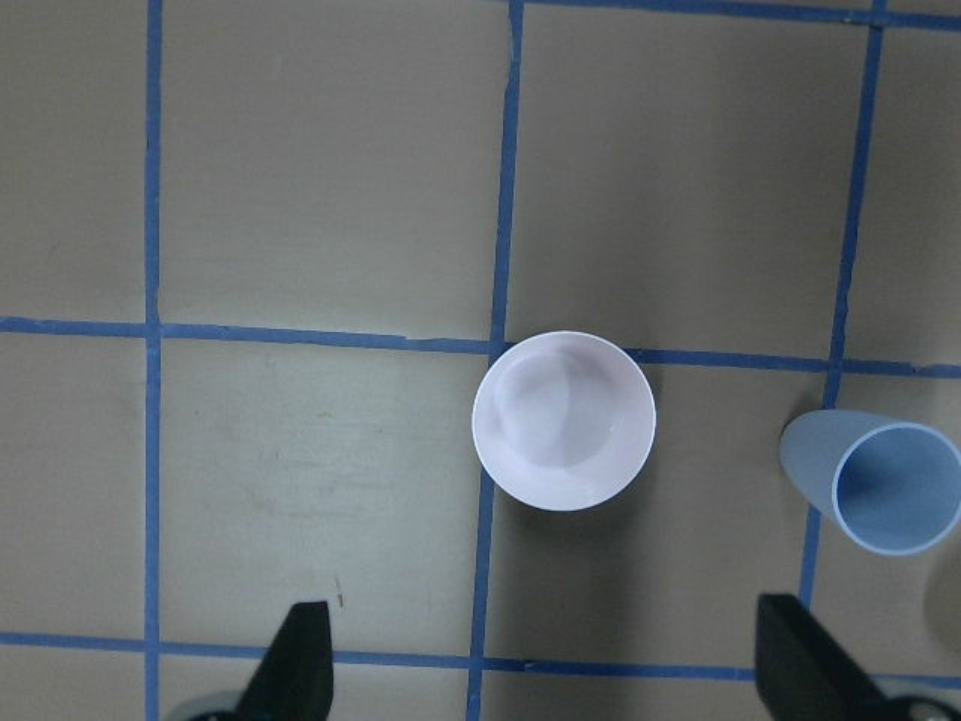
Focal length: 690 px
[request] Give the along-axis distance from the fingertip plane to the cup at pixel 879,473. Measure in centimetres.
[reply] 29.4 cm
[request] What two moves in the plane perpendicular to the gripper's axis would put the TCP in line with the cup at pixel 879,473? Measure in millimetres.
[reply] 248 mm right, 47 mm down
